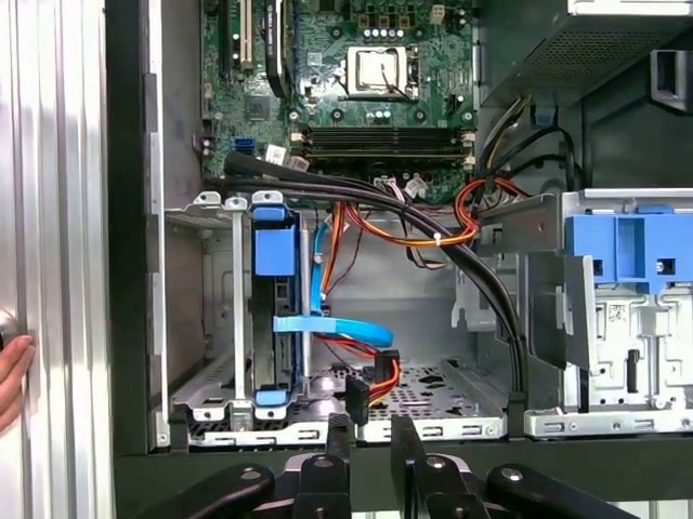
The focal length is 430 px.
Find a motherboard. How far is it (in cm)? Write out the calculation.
Position in the image: (357, 87)
Opposite edges: (203, 101), (473, 101)
Apparent size = 473 - 203 = 270 px
Actual size ≈ 24.3 cm
Depth = focal length × actual size / apparent size = 430 × 24.3 / 270 = 38.7 cm
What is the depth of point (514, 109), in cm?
37.5
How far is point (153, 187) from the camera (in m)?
0.229
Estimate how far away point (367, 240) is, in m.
0.403
